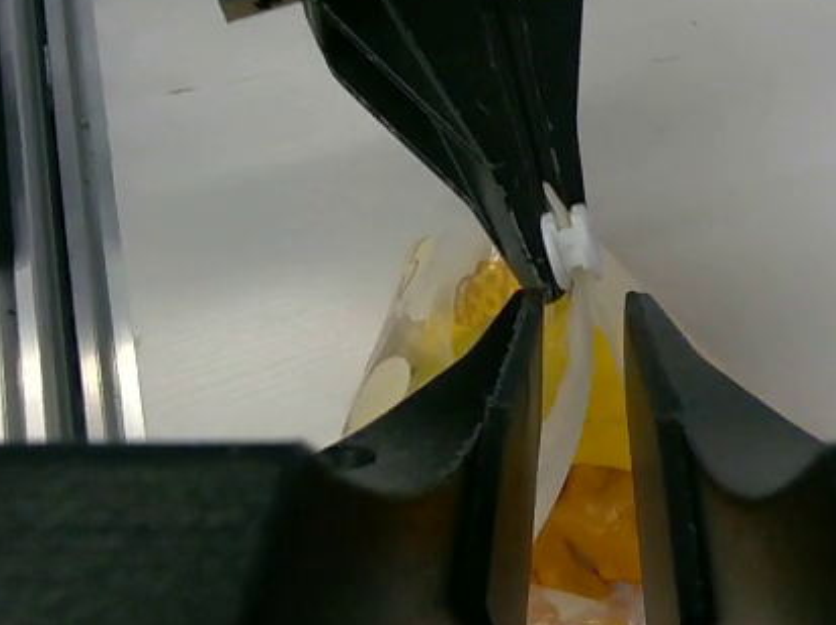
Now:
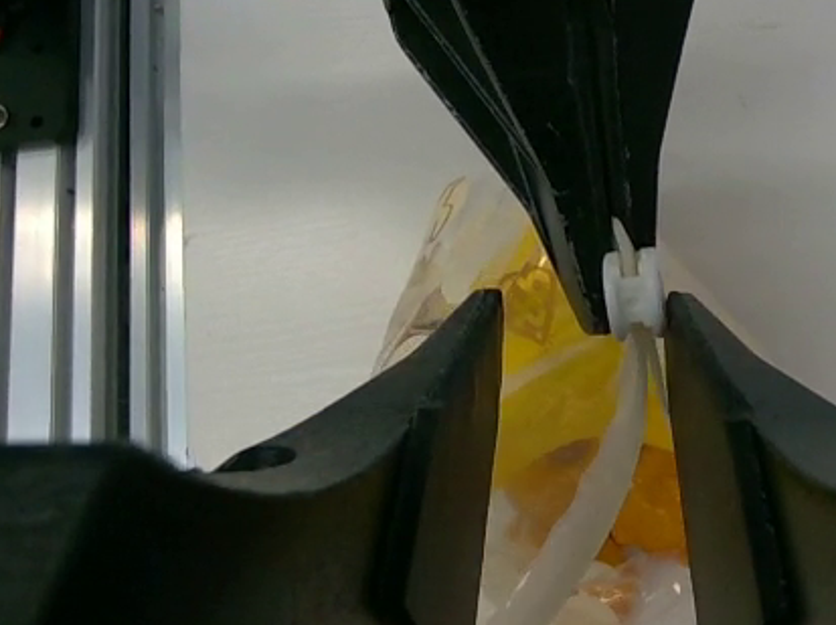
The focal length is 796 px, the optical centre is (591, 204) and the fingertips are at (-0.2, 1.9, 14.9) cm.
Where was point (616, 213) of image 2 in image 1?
[546, 178]
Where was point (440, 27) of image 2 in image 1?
[372, 46]
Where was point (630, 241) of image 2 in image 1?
[561, 201]
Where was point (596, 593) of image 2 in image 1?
out of view
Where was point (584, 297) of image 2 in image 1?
[530, 263]
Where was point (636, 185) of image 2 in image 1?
[561, 151]
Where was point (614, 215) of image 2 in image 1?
[544, 180]
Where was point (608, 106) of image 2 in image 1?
[527, 83]
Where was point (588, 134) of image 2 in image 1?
[506, 114]
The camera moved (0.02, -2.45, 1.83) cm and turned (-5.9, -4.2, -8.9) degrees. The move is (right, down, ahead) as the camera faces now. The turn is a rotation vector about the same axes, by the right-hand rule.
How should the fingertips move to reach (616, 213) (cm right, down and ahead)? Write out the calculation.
Same point in image 1: (546, 178)
Lens distortion: small
With the camera's turn undone = (546, 178) rotated by (5.9, 4.2, 8.9) degrees = (615, 94)
Disparity in y = 94 - 213 = -119 px
Pixels from centre = 94 - 204 = -110 px
Depth = (focal length * move down - pixels from centre * move ahead) / disparity = (796 * (-2.45) - (-110) * 1.83) / (-119) = (-1950.2 - (-201.3)) / (-119) = -1748.9 / (-119) = 14.7 cm
Right of the camera = (x - centre x) * depth / focal length = (616 - 591) * 14.7 / 796 = 0.5 cm
Down from the camera = (y - centre y) * depth / focal length = (213 - 204) * 14.7 / 796 = 0.2 cm
From the fingertips = (right, down, depth) - fingertips = (0.5, 0.2, 14.7) - (-0.2, 1.9, 14.9) = (0.7, -1.7, -0.2) cm
Would the fingertips close on that exact spot? maybe
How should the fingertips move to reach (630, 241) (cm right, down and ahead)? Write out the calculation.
Same point in image 1: (561, 201)
Lens distortion: small
With the camera's turn undone = (561, 201) rotated by (5.9, 4.2, 8.9) degrees = (626, 119)
Disparity in y = 119 - 241 = -122 px
Pixels from centre = 119 - 204 = -85 px
Depth = (focal length * move down - pixels from centre * move ahead) / disparity = (796 * (-2.45) - (-85) * 1.83) / (-122) = (-1950.2 - (-155.55)) / (-122) = -1794.65 / (-122) = 14.7 cm
Right of the camera = (x - centre x) * depth / focal length = (630 - 591) * 14.7 / 796 = 0.7 cm
Down from the camera = (y - centre y) * depth / focal length = (241 - 204) * 14.7 / 796 = 0.7 cm
From the fingertips = (right, down, depth) - fingertips = (0.7, 0.7, 14.7) - (-0.2, 1.9, 14.9) = (0.9, -1.2, -0.2) cm
Would the fingertips close on that exact spot? maybe
